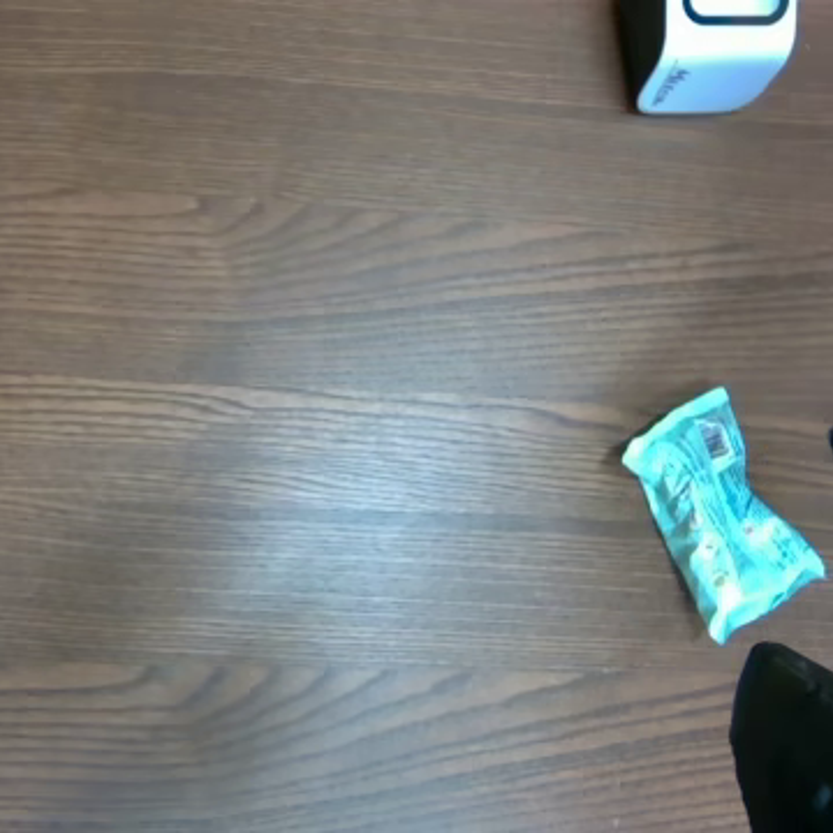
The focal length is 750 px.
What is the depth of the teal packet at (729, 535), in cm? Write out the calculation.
Actual span ≈ 12.9 cm
Edge pixels: (664, 418), (772, 610)
Span in pixels = √((772 − 664)² + (610 − 418)²) = 220 px
Depth = focal length × actual span ÷ span in pixels = 750 × 12.9 ÷ 220 = 44.0 cm
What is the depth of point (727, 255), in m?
0.508
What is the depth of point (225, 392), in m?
0.451
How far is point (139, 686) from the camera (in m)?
0.413
